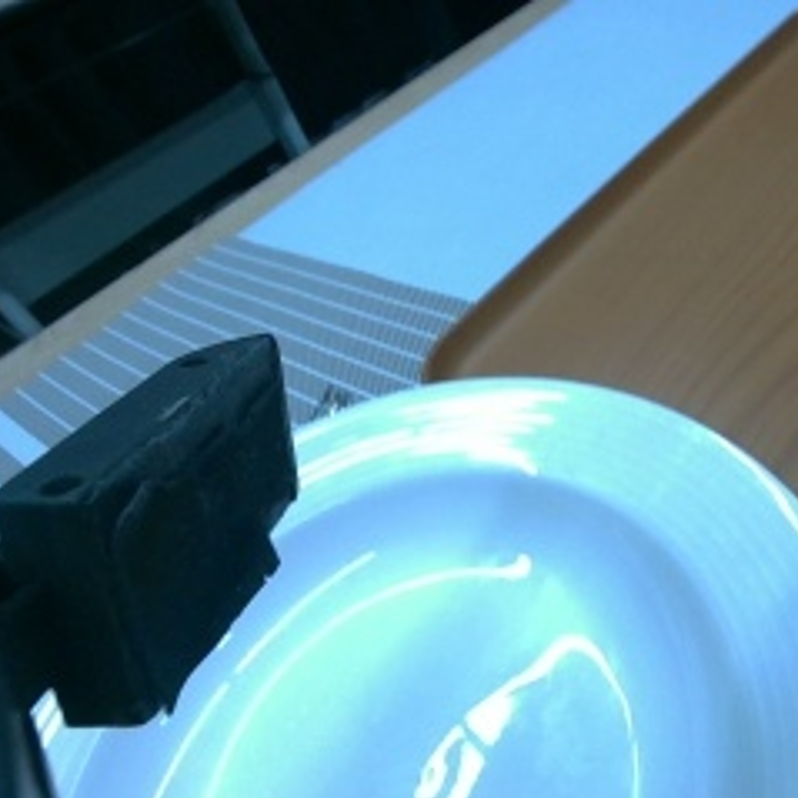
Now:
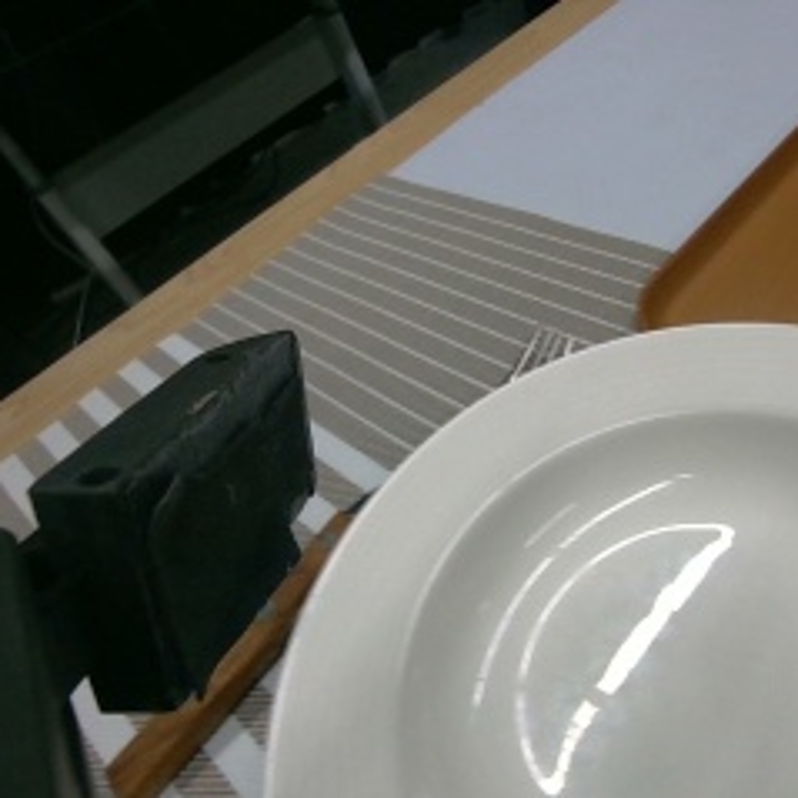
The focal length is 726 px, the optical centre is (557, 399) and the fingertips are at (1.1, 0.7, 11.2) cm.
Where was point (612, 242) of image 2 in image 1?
[428, 296]
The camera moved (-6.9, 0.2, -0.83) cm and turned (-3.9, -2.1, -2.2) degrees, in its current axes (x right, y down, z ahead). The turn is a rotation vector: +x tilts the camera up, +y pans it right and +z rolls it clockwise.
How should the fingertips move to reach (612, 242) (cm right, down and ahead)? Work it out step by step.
Match in image 1: (428, 296)
Lens distortion: small
With the camera's turn undone = (428, 296) rotated by (3.9, 2.1, 2.2) degrees = (459, 241)
Parallax in x = 459 − 612 = -153 px
Pixels from centre = 459 − 557 = -98 px
Depth = (focal length × move right − pixels from centre × move ahead) ÷ parallax = (726 × (-6.9) − (-98) × (-0.83)) ÷ (-153) = (-5009.4 − 81.34) ÷ (-153) = -5090.74 ÷ (-153) = 33.3 cm
Right of the camera = (x − centre x) × depth ÷ focal length = (612 − 557) × 33.3 ÷ 726 = 2.5 cm
Down from the camera = (y − centre y) × depth ÷ focal length = (242 − 399) × 33.3 ÷ 726 = -7.2 cm
Offset = (right, down, depth) − fingertips = (2.5, -7.2, 33.3) − (1.1, 0.7, 11.2) = (1.4, -7.9, 22.1) cm
Is that point where the fingertips would close? no
